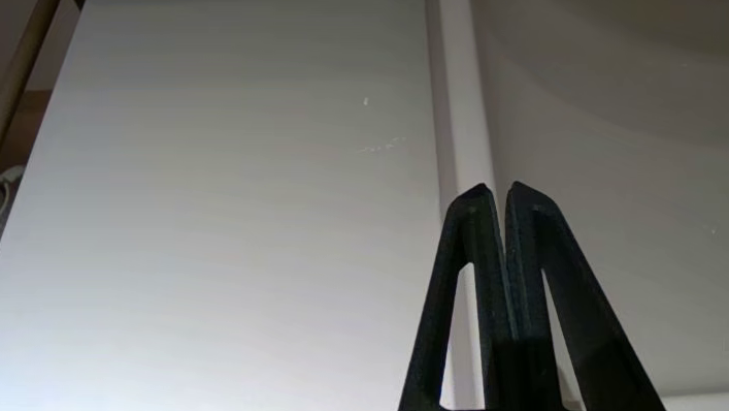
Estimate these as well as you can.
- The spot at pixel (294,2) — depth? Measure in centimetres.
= 44
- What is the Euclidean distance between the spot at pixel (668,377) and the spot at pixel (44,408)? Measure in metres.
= 0.28
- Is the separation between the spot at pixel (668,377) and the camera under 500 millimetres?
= yes
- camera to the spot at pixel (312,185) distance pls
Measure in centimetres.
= 35
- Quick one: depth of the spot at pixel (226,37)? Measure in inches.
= 17
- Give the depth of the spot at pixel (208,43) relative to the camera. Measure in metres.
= 0.42
